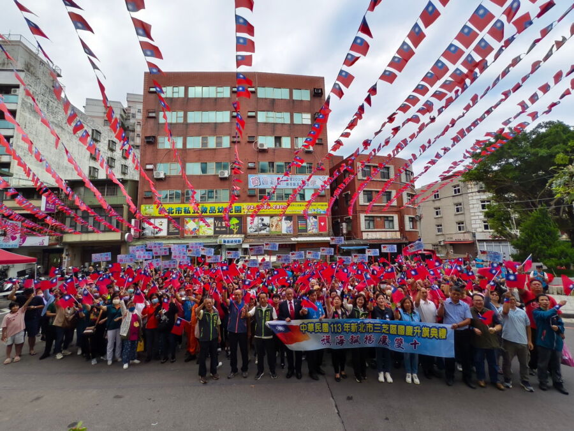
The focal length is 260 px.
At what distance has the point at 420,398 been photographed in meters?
4.62

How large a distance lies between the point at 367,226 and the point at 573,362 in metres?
23.9

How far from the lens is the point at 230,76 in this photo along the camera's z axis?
3009cm

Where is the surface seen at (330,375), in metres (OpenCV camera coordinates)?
(0.91, 3.37, 5.55)

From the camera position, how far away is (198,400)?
4.68m

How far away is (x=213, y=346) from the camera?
5512mm

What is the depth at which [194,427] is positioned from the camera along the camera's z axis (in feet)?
13.0

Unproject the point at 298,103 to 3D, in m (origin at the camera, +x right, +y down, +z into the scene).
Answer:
(1.27, -12.71, 30.06)

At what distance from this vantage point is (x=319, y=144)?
29500 mm

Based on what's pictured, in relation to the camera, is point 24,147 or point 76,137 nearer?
point 24,147

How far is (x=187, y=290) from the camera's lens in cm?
780

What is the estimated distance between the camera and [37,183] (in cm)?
1305

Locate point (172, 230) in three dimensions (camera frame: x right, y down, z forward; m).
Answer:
(-11.51, 1.47, 26.53)

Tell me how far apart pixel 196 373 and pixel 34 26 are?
7.04 meters

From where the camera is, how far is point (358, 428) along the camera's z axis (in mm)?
3869

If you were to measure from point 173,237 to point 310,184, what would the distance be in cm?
1501

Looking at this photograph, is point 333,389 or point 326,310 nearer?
point 333,389

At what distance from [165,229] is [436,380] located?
2620 centimetres

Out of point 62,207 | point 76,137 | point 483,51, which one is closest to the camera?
point 483,51

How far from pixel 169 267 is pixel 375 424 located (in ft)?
47.3

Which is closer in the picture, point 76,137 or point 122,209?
point 122,209

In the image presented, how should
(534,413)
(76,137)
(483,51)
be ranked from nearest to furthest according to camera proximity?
(534,413)
(483,51)
(76,137)

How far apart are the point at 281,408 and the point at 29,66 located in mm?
43135
